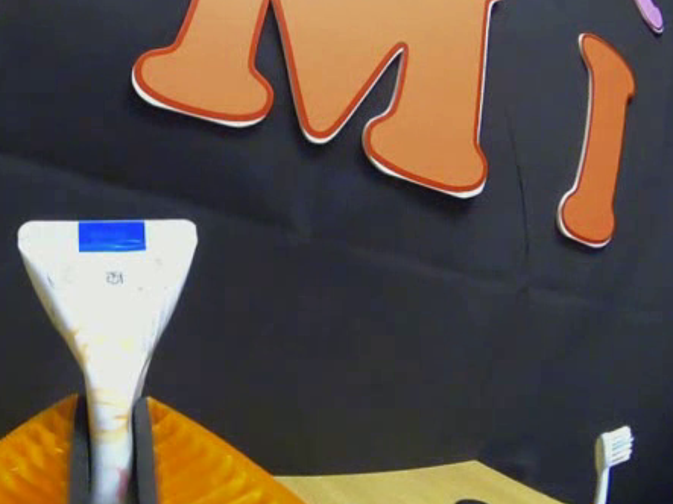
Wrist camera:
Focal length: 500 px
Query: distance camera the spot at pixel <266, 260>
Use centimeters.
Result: about 45.0 cm
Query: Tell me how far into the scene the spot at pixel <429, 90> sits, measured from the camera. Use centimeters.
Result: about 49.4 cm
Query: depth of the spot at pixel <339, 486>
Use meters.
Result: about 0.569 m
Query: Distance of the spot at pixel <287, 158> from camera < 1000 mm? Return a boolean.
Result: true
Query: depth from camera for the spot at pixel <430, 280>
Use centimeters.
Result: about 54.4 cm
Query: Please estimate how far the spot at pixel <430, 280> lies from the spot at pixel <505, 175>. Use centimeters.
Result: about 17.0 cm
